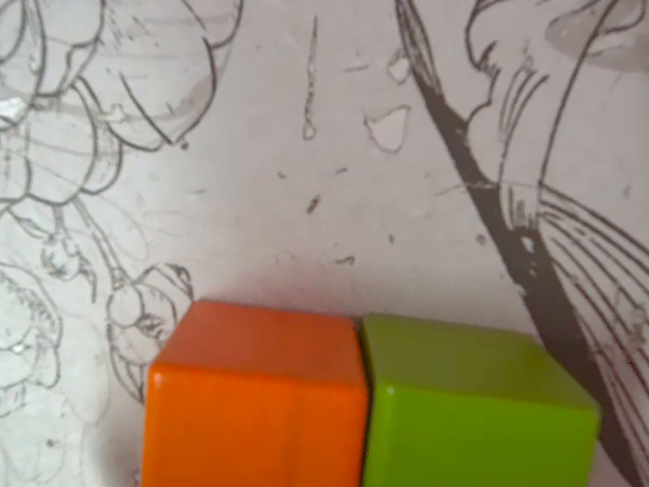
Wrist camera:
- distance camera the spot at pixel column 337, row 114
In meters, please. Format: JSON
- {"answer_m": 0.103}
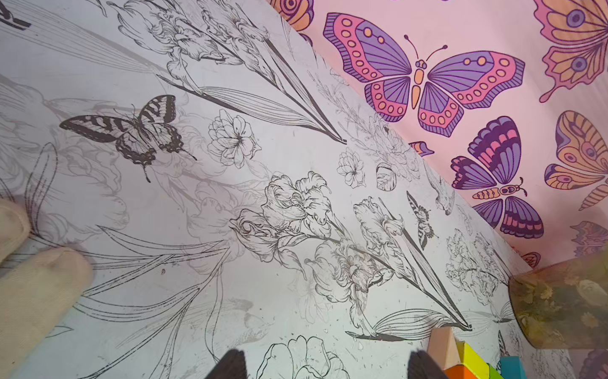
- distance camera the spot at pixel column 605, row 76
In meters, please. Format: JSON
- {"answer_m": 0.410}
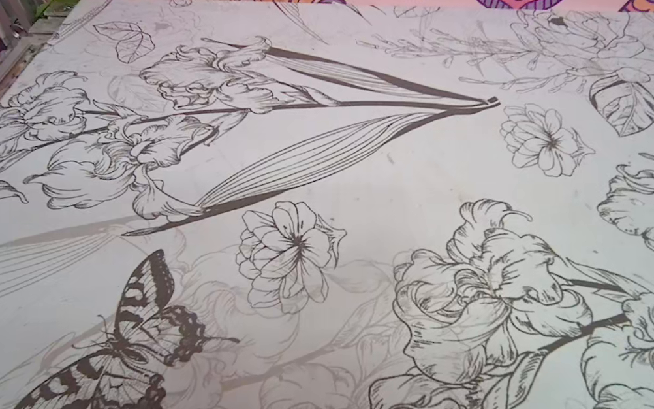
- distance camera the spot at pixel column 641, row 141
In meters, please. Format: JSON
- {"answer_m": 0.278}
